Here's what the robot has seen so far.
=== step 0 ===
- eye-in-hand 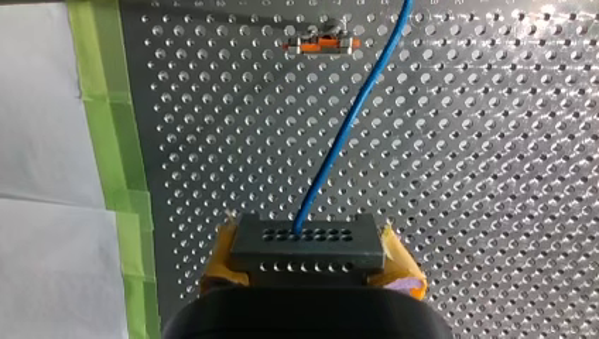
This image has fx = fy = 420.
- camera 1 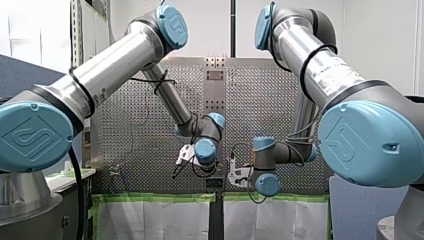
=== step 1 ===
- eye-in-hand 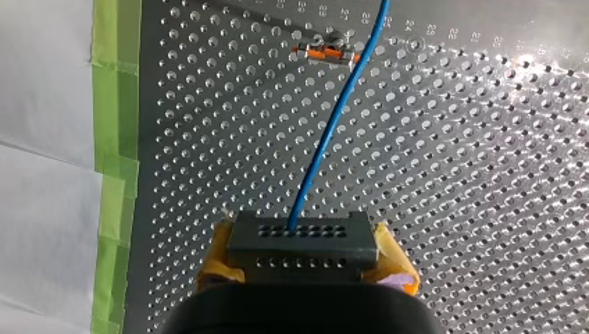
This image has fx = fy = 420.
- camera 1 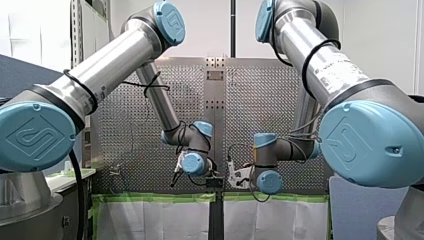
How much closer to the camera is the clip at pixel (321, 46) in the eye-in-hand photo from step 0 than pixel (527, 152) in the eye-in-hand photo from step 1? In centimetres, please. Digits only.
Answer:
18.8
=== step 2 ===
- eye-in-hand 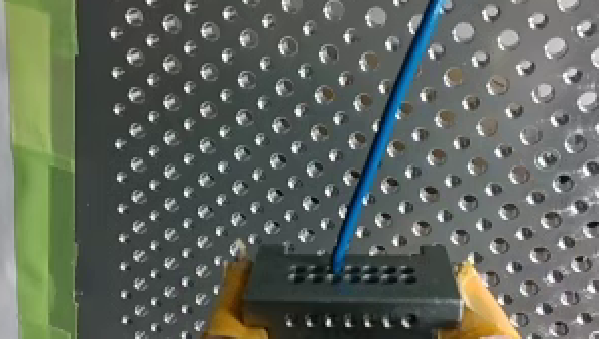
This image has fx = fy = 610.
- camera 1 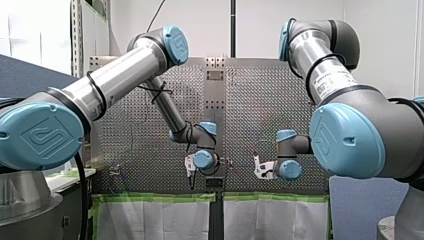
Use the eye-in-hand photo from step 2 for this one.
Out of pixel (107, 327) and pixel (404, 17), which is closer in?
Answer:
pixel (404, 17)
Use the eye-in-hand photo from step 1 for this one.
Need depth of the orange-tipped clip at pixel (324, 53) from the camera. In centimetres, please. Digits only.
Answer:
24.5
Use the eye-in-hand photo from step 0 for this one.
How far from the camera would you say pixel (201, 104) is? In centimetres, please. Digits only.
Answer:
40.5
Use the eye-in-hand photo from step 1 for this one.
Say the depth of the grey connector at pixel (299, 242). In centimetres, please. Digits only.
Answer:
11.7
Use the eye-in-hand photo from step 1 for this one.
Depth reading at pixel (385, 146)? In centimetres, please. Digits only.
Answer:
42.3
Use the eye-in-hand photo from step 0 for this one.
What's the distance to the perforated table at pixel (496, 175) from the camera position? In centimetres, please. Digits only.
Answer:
40.4
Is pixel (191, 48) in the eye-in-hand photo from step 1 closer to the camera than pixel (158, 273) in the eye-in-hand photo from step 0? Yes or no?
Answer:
yes
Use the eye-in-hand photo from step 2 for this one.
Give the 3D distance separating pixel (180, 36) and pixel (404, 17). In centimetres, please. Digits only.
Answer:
11.2
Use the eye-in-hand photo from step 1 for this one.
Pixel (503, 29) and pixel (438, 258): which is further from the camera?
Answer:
pixel (438, 258)
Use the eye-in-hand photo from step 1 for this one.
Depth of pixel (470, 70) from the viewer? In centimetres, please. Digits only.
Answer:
38.8
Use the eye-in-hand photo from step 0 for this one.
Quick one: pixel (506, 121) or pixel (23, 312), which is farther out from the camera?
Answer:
pixel (23, 312)
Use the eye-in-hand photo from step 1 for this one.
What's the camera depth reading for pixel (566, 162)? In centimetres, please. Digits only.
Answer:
40.6
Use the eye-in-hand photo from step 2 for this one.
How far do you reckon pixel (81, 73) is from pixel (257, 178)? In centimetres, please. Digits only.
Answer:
10.8
